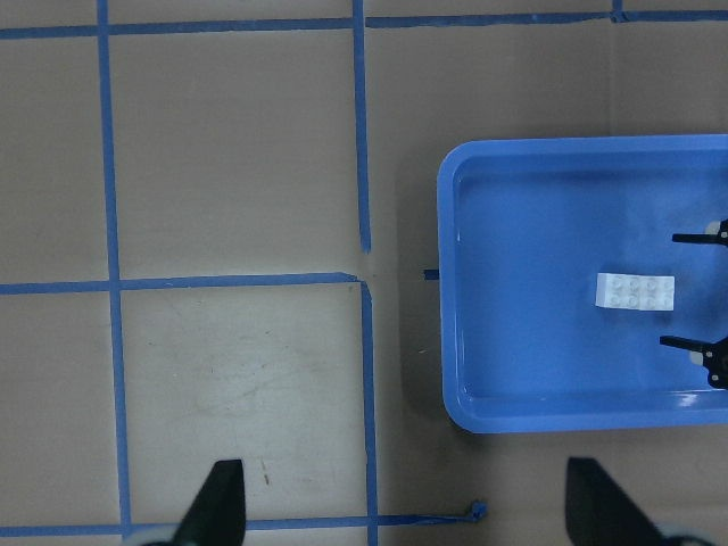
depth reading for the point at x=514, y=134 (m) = 0.50
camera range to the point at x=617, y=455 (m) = 0.52
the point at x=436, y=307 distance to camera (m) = 0.51
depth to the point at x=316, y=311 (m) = 0.51
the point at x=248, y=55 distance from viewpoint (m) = 0.50
